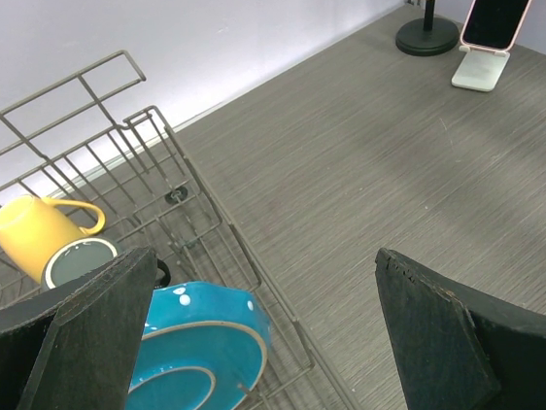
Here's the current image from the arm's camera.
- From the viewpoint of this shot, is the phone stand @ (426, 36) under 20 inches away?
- no
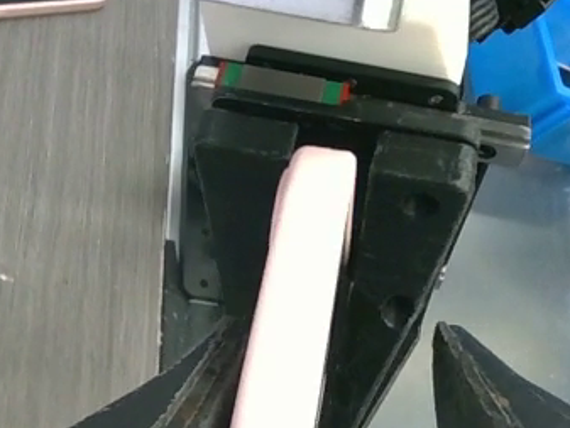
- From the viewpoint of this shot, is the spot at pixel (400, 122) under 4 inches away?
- no
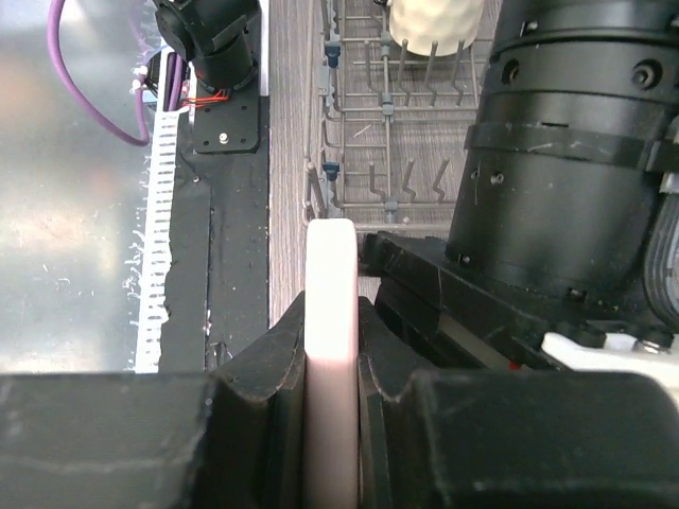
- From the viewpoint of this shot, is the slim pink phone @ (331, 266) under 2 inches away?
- no
